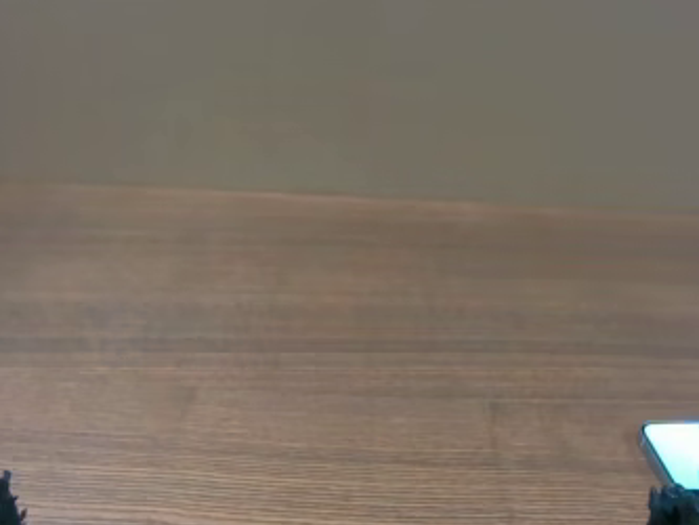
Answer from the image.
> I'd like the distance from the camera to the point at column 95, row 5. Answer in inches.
21.9
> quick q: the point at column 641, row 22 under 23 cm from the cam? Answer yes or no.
no
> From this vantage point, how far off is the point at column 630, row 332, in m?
0.451
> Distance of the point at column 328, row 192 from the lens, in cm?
63.1
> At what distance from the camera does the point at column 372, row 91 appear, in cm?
58.4
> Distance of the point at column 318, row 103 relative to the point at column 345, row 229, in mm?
114
